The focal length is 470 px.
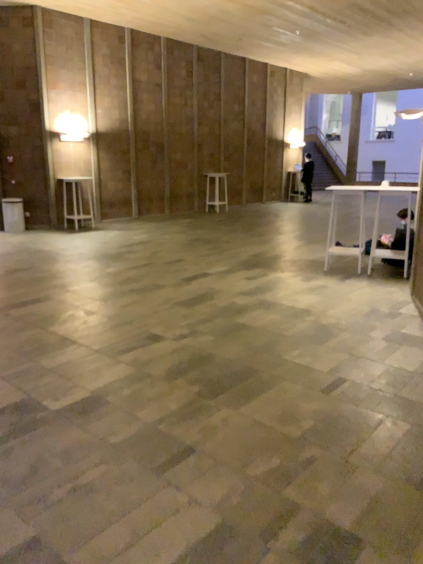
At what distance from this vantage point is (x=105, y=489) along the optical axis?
2.31 m

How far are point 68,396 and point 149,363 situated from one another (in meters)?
0.74

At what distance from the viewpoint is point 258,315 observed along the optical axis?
193 inches

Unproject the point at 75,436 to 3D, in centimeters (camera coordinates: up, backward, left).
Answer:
(-93, -275, 79)

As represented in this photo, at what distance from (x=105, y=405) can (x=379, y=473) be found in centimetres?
170

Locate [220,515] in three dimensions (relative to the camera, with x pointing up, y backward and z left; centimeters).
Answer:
(-109, -215, -4)

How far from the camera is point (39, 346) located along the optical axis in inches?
161

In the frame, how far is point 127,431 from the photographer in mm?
2797

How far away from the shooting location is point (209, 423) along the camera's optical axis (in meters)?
2.90

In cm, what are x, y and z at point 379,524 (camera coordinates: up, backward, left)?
(-110, -209, -75)

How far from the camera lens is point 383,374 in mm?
3543

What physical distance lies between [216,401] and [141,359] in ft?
2.97

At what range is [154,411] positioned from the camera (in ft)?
9.91

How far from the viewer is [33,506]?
2201mm

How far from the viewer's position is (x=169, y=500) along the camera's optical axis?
2244 mm

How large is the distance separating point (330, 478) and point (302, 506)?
0.90 ft

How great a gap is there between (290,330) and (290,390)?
1206 millimetres
